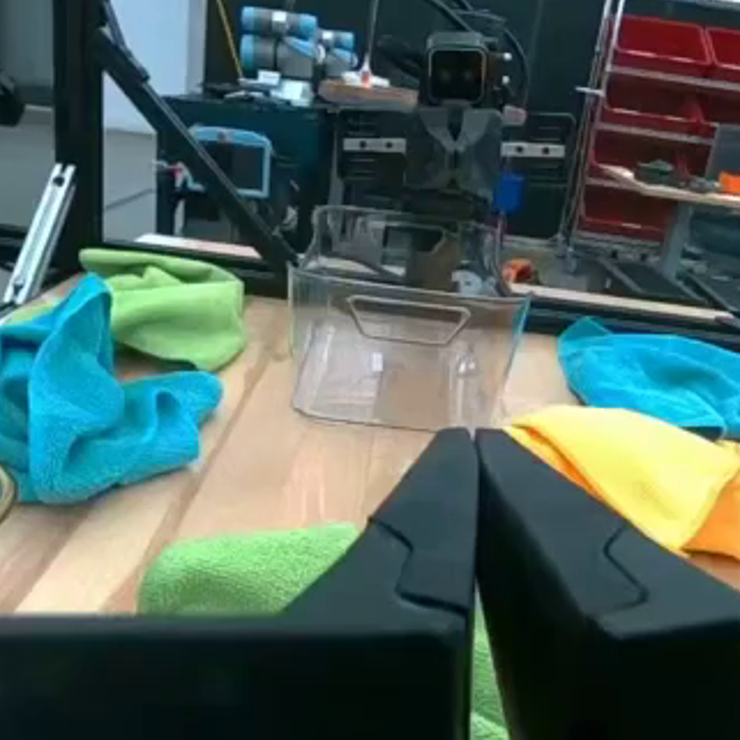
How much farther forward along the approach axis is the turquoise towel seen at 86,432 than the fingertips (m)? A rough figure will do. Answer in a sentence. To be level with the turquoise towel seen at 86,432, the gripper must still advance 0.25 metres.
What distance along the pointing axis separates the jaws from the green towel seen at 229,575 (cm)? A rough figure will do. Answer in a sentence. Only counting the approach direction, the green towel seen at 229,575 is forward of the fingertip plane by 12 centimetres.
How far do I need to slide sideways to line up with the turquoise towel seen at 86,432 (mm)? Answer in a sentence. Lining my fingers up with the turquoise towel seen at 86,432 takes a sideways move of 176 millimetres to the left.
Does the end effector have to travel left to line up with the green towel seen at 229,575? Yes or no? yes
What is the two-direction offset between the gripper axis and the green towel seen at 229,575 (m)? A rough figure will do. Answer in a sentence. In the gripper's own frame, pointing the fingers straight at the green towel seen at 229,575 calls for a shift of 0.07 metres to the left and 0.12 metres down.
